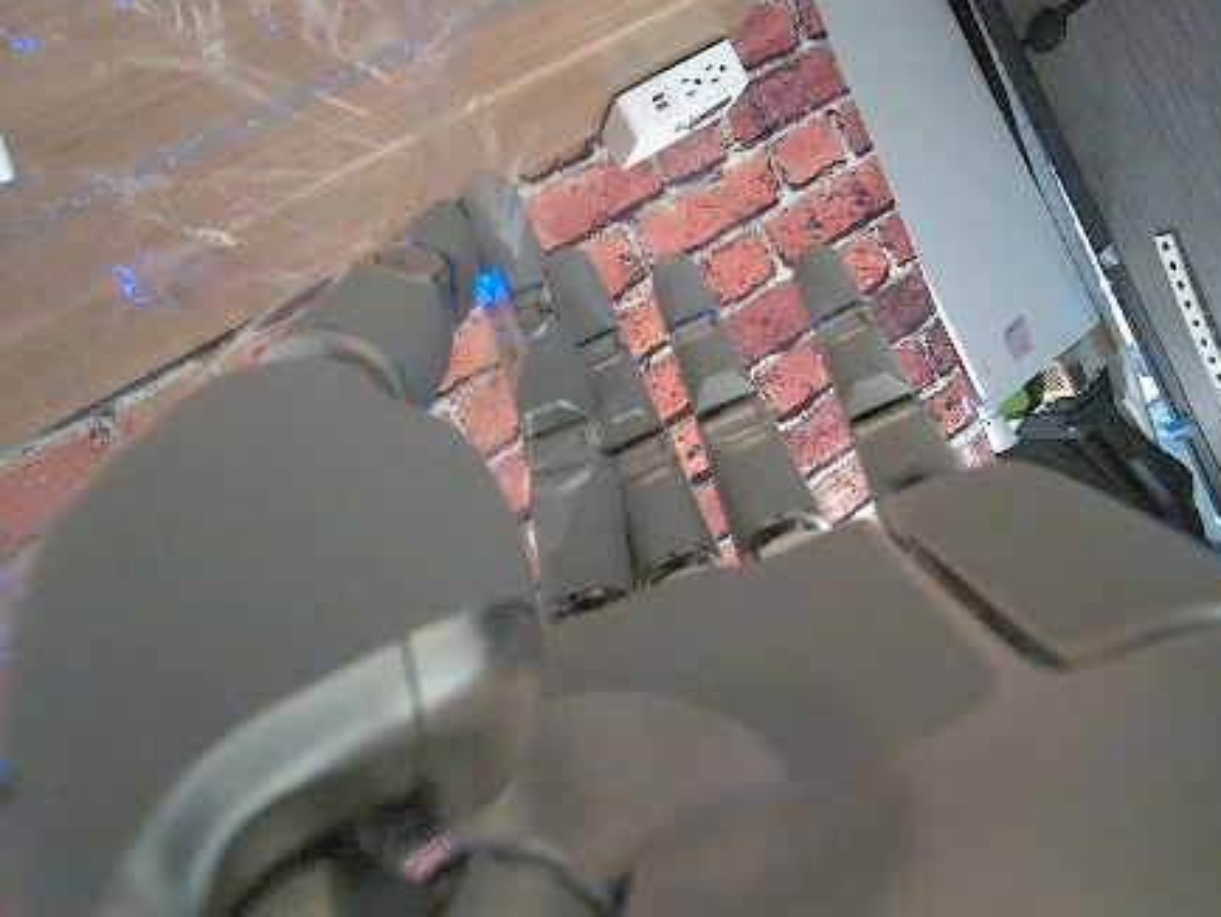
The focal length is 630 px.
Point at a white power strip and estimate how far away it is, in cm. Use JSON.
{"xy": [690, 91], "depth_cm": 61.7}
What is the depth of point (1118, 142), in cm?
145.8
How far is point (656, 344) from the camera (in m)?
0.691
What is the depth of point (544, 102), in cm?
53.1
